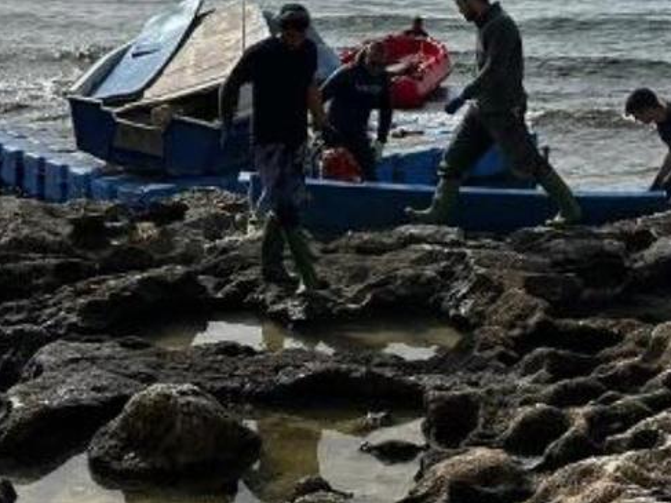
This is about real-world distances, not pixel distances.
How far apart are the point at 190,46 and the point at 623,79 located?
13553 mm

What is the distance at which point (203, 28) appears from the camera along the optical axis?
2062 centimetres

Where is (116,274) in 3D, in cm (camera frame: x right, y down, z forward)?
(-159, 17, 1284)

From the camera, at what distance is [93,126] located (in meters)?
19.5

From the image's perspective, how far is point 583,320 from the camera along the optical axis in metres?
11.3

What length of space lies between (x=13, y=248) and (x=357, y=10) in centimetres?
3466

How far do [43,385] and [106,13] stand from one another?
37.9 metres

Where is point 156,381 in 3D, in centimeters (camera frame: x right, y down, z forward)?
(-102, 74, 1008)

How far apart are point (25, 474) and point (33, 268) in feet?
12.5

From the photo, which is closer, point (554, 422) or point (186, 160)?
point (554, 422)

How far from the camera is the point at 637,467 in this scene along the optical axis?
26.4 ft

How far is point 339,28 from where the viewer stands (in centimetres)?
4261

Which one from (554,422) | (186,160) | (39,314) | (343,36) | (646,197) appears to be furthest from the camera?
(343,36)

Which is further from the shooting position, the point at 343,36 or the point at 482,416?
the point at 343,36

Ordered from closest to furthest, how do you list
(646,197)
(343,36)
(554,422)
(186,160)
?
(554,422), (646,197), (186,160), (343,36)

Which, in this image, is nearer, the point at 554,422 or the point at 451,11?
the point at 554,422

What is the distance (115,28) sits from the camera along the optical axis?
142 ft

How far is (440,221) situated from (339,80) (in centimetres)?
209

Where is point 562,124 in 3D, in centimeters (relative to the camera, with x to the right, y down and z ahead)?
(341, -190, 2645)

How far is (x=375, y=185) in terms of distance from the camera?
15704 mm

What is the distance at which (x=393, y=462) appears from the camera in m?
9.16

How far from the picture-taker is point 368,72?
634 inches

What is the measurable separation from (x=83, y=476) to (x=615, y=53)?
27.5m
